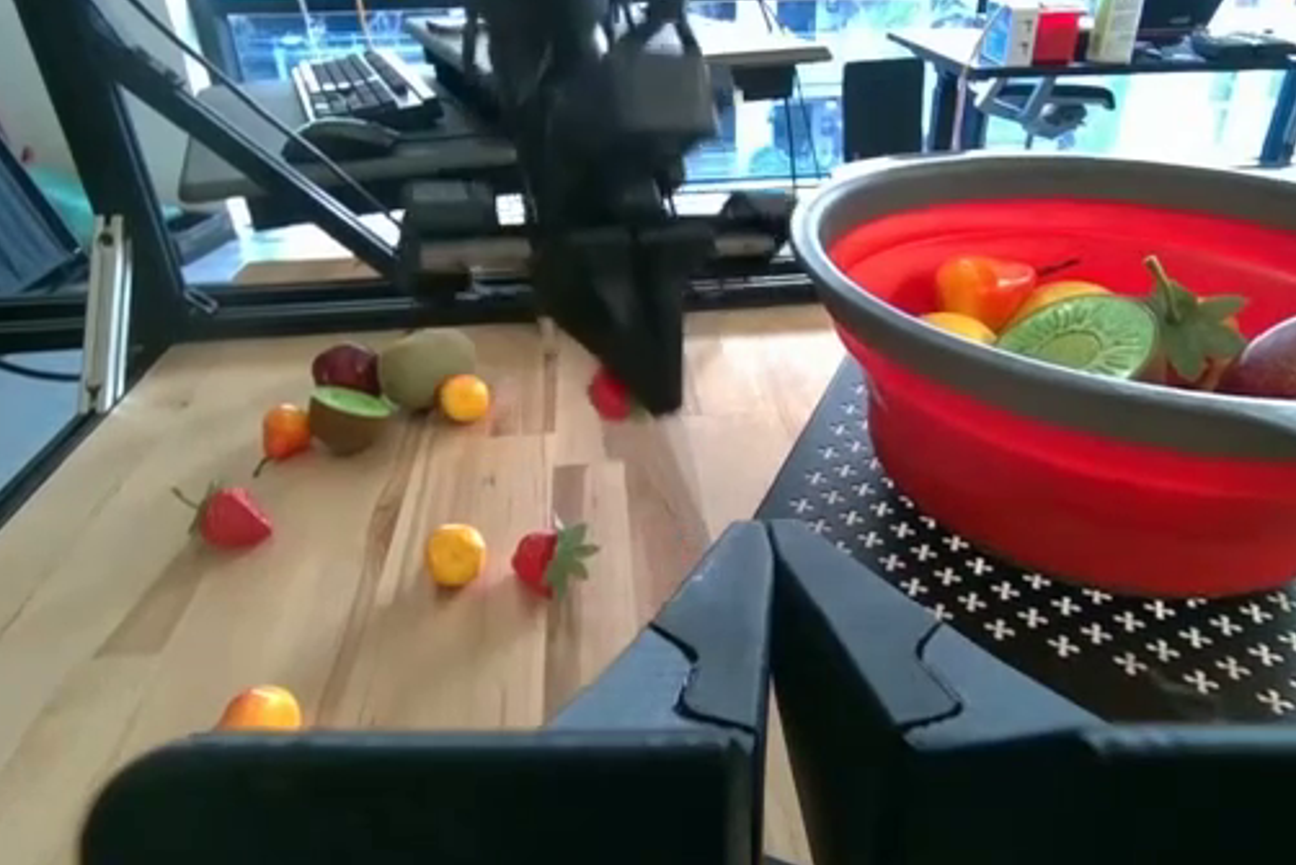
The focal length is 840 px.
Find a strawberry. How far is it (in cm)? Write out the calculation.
Position in the image: (553, 551)
Edges: (520, 577), (583, 542)
Size in pixels = √((583 - 520)² + (577 - 542)²) = 72 px
Actual size ≈ 3.7 cm
Distance = focal length × actual size / size in pixels = 840 × 3.7 / 72 = 43.2 cm
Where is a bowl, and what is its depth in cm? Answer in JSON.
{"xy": [1155, 491], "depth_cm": 18.3}
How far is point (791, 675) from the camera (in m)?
0.088
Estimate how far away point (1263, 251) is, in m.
0.290
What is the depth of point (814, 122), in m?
3.617
